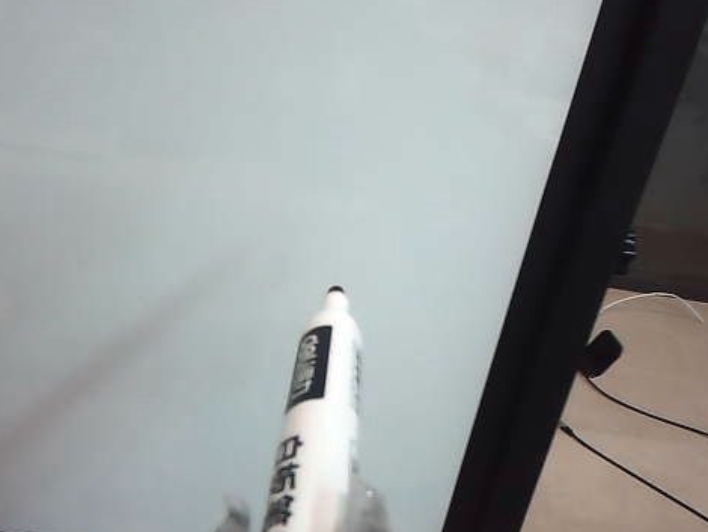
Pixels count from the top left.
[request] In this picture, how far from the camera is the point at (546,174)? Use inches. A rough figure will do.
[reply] ~11 inches
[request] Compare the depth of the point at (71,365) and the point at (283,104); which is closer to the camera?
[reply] the point at (283,104)
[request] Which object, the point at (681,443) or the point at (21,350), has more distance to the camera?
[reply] the point at (681,443)
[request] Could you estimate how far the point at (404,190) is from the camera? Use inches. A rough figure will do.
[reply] ~12 inches
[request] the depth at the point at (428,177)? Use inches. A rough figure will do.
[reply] ~11 inches
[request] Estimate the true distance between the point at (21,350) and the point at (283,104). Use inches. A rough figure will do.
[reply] ~7 inches
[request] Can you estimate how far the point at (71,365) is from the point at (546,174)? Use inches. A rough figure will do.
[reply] ~9 inches
